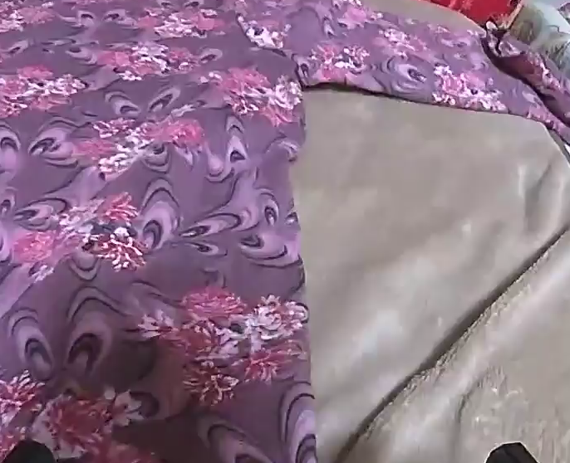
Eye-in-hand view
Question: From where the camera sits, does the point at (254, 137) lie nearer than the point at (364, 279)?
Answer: No.

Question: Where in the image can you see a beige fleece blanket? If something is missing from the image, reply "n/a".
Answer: (466, 310)

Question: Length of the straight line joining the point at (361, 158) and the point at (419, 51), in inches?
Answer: 6.6in.

